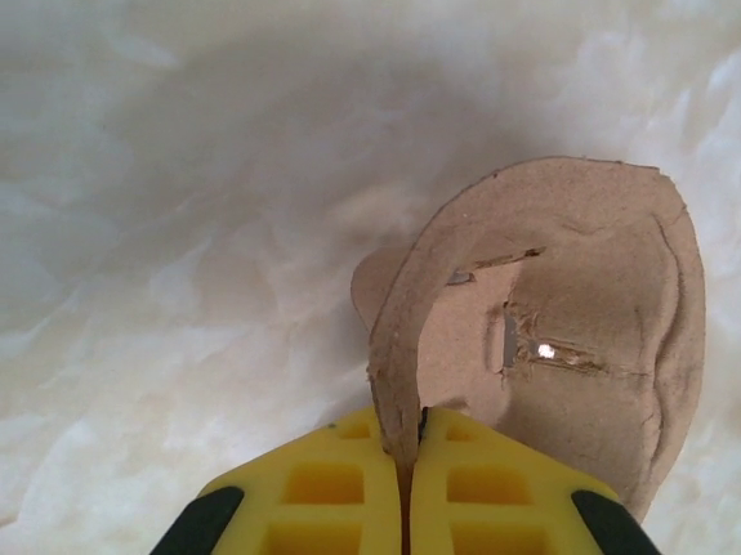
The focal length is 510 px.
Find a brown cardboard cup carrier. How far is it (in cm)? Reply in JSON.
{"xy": [539, 310], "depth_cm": 13.9}
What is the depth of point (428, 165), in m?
0.158
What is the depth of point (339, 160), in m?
0.152
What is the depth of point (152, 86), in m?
0.139
